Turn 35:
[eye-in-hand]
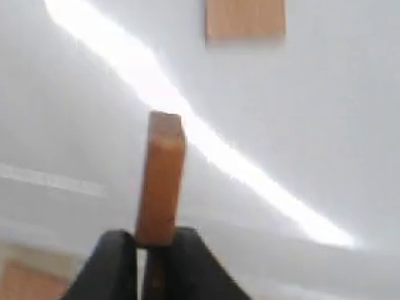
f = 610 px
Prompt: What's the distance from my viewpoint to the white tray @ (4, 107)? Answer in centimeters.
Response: Around 20.2 cm.

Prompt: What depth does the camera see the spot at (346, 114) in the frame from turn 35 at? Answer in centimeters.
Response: Around 21.8 cm.

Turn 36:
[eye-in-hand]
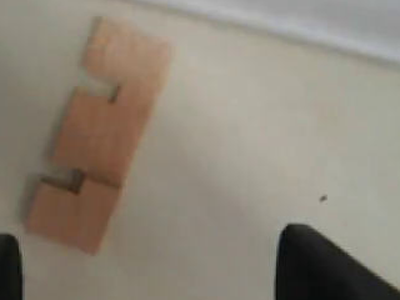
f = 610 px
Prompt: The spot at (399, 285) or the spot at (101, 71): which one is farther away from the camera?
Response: The spot at (399, 285).

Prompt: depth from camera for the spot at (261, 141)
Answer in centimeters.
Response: Around 21.2 cm.

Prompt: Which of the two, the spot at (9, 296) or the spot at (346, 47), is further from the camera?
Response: The spot at (346, 47).

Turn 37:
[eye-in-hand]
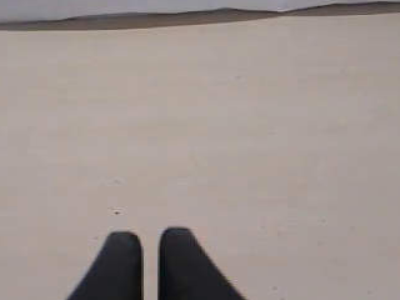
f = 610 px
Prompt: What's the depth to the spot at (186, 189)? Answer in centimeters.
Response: Around 44.2 cm.

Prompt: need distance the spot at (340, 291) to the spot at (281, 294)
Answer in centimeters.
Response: Around 3.2 cm.

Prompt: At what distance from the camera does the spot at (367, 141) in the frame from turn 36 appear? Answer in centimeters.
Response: Around 22.1 cm.

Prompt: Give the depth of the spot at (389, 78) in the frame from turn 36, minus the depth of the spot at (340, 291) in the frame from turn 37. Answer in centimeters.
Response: -14.5 cm.

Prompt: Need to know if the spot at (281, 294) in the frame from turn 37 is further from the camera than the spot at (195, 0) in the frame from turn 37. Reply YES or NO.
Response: NO.

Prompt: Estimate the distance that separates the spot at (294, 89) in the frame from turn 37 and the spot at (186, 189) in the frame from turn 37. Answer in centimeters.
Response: Around 16.4 cm.

